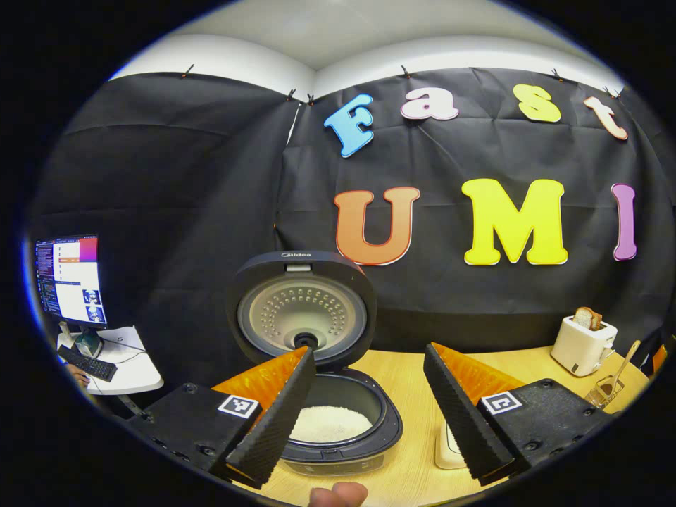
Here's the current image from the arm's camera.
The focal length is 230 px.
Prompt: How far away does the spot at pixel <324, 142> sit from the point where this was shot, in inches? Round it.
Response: 37 inches

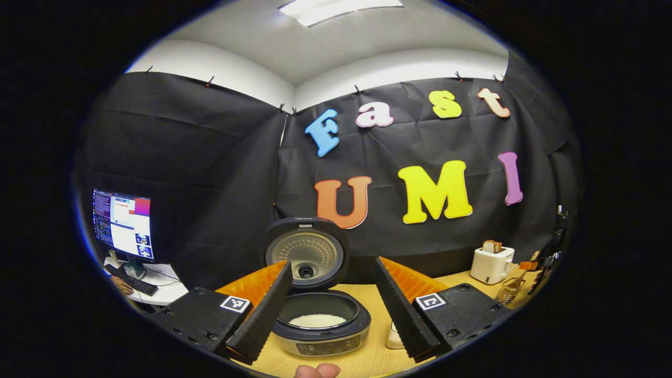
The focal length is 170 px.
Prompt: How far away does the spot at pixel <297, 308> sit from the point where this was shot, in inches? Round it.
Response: 13 inches

